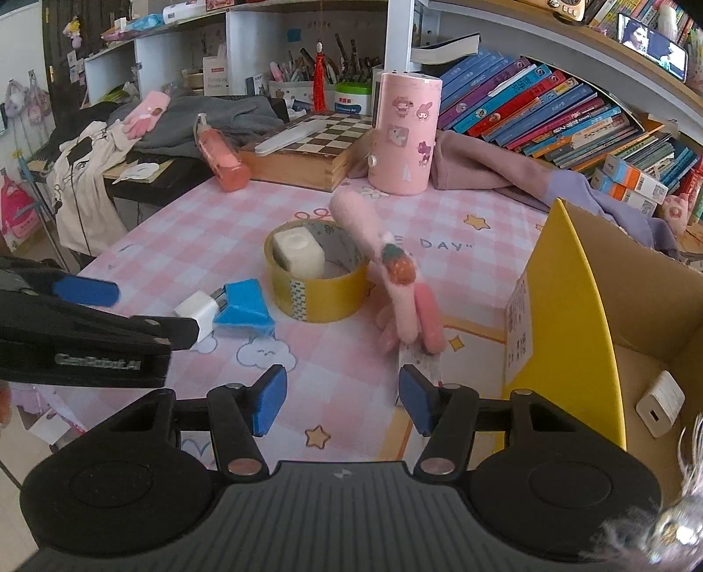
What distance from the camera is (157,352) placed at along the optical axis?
119mm

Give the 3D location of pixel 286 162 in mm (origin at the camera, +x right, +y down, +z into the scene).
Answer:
(-70, -171, 405)

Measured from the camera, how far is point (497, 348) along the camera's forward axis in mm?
242

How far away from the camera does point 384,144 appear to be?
384 mm

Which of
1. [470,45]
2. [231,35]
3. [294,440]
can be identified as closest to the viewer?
[294,440]

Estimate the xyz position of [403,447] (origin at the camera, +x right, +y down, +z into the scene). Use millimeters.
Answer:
(39, 96, 185)

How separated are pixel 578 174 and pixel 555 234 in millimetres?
350

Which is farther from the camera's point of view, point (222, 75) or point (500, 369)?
point (222, 75)

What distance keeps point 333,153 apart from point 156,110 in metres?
0.47

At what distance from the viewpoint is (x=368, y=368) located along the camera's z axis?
0.23 meters

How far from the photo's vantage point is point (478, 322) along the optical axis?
26.2cm

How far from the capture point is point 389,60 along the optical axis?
1.452ft

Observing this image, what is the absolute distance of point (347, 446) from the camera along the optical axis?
185 mm

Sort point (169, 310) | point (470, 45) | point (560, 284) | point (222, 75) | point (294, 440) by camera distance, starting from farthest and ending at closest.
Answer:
point (222, 75), point (470, 45), point (169, 310), point (294, 440), point (560, 284)

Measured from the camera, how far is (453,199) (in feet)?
1.39

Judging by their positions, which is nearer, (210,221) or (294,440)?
(294,440)

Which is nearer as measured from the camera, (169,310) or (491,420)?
(491,420)

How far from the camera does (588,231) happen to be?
0.20m

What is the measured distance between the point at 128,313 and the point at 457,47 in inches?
23.85

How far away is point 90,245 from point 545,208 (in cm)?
87.1

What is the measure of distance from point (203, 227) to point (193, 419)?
1.032ft

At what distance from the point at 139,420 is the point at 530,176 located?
0.53 meters

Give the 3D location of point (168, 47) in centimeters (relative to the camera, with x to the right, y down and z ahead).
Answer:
(-55.3, -79.0, 72.6)
